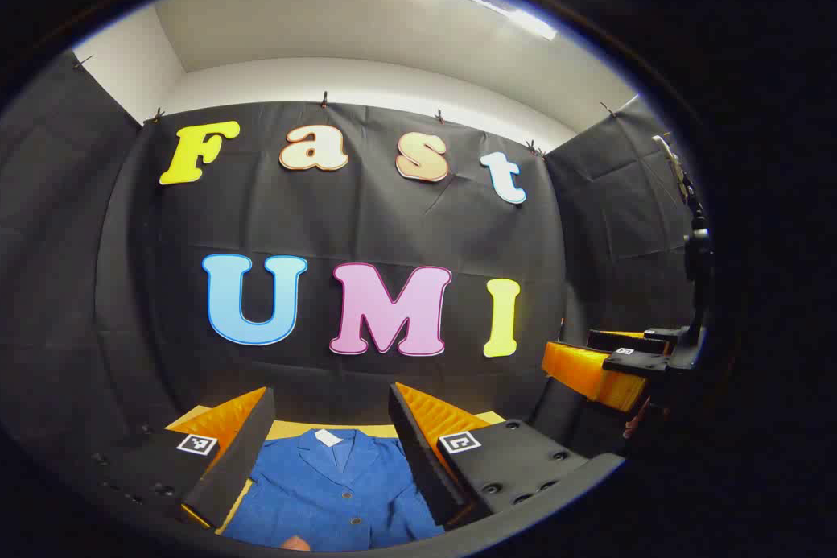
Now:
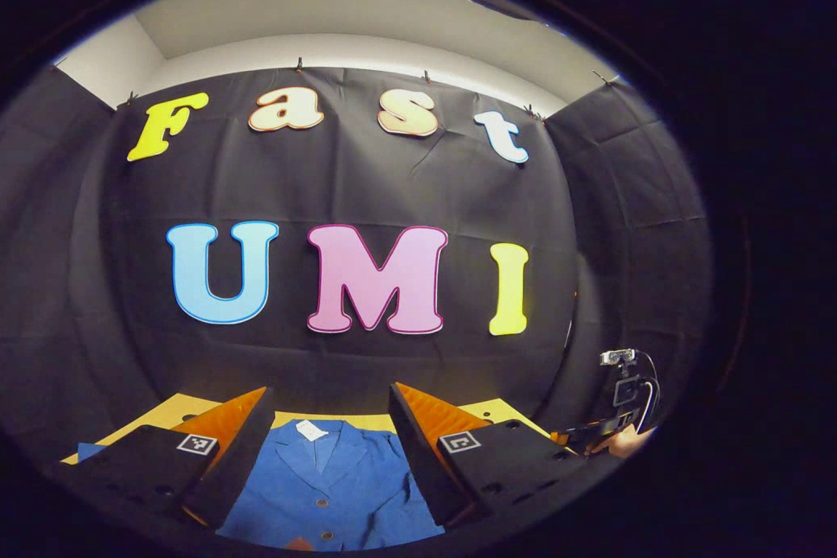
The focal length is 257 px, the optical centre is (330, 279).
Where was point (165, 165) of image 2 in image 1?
[198, 192]
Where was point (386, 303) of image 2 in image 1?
[398, 331]
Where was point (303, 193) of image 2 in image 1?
[329, 232]
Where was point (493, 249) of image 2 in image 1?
[490, 284]
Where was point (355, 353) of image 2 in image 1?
[369, 371]
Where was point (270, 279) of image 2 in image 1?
[298, 308]
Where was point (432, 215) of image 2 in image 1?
[439, 255]
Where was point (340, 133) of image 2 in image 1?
[362, 175]
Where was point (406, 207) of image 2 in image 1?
[418, 248]
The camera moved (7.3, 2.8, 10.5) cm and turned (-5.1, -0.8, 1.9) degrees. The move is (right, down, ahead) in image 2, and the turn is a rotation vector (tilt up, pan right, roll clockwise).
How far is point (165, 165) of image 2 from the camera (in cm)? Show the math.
Same point in image 1: (198, 192)
Lens distortion: too large to triangulate
Depth by eye ≈ 60.3 cm
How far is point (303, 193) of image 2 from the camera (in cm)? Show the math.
Same point in image 1: (329, 232)
Lens distortion: too large to triangulate
Depth by eye ≈ 62.0 cm
